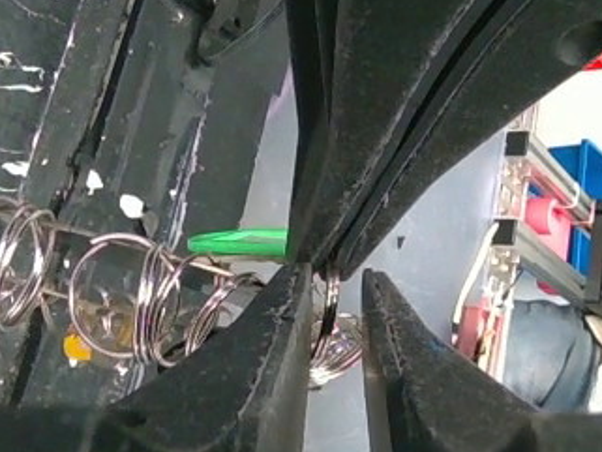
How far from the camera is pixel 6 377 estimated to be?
0.38m

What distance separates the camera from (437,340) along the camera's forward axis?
102 mm

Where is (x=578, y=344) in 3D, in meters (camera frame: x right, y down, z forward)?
(0.394, 0.167, 1.027)

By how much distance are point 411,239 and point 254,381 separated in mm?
595

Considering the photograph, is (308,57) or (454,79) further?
(308,57)

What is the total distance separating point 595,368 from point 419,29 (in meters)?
1.05

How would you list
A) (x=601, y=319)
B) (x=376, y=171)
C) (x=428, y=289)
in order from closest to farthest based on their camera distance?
(x=376, y=171) → (x=428, y=289) → (x=601, y=319)

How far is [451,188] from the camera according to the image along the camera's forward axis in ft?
2.39

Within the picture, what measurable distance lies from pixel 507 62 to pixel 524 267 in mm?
825

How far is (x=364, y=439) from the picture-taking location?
0.62 m

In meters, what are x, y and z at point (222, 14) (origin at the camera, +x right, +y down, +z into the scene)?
(-0.050, -0.135, 0.467)

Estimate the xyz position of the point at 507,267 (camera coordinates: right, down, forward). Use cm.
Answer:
(23.7, 4.7, 83.4)

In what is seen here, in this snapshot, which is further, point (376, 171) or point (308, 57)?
point (308, 57)

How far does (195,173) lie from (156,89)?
0.06 meters

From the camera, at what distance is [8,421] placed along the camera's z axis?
0.114 feet

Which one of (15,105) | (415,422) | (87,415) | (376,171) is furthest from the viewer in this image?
(15,105)

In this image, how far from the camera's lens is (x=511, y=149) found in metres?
0.84

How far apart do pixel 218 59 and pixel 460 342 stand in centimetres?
40.8

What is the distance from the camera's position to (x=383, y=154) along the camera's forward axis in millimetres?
119

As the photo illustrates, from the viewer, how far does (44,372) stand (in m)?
0.39

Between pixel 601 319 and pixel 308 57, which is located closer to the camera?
pixel 308 57

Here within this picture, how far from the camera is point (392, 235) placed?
64.6 centimetres
